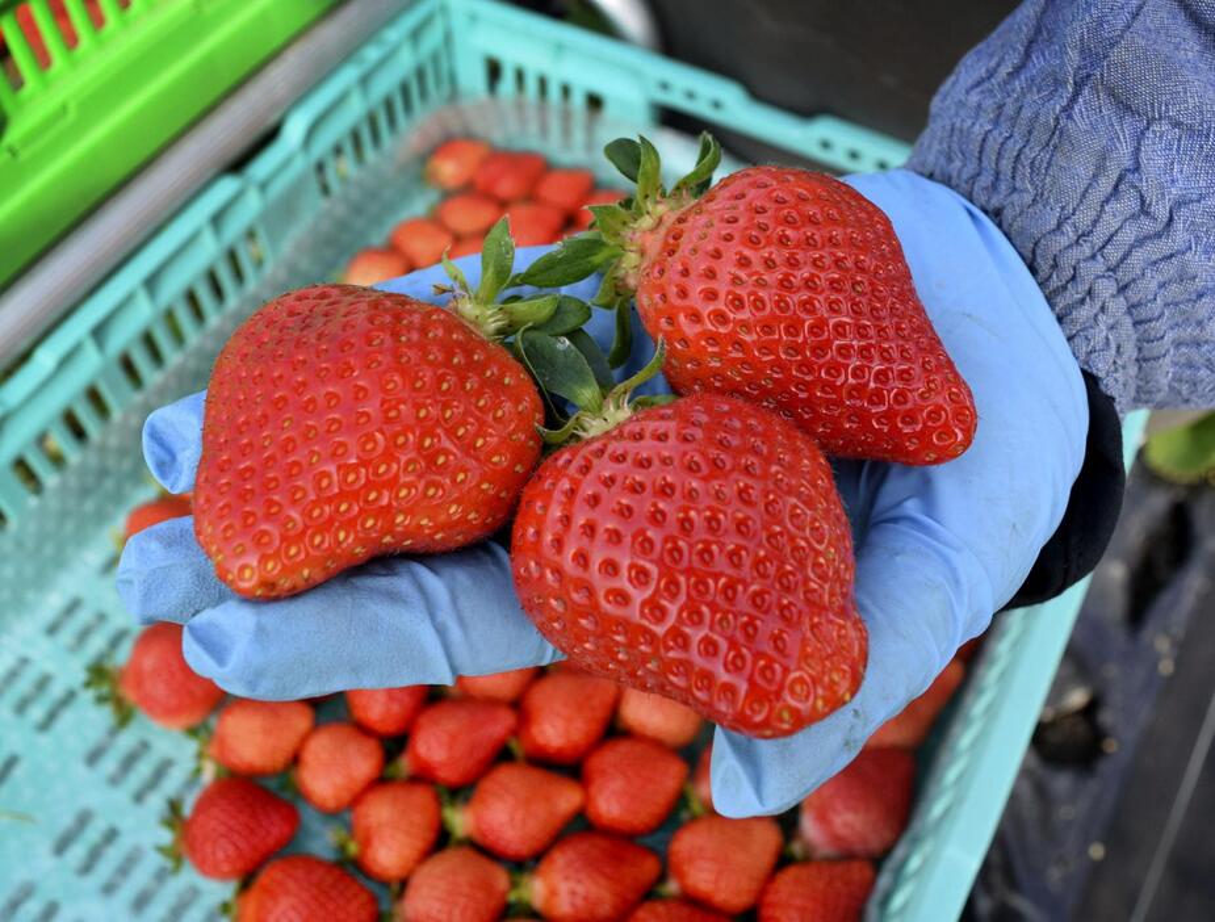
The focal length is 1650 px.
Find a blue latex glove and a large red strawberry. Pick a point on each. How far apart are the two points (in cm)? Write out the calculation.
Blue latex glove: at (888, 506), depth ≈ 32.7 cm
Large red strawberry: at (787, 304), depth ≈ 28.9 cm
Gap in the image plane ≈ 4.4 cm
Depth gap = 32.7 - 28.9 = 3.8 cm
Straight-line distance = √(gap in the image plane² + depth gap²) = √(4.4² + 3.8²) = 5.8 cm
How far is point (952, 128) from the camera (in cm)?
35.5
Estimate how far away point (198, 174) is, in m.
0.446
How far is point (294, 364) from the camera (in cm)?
28.5
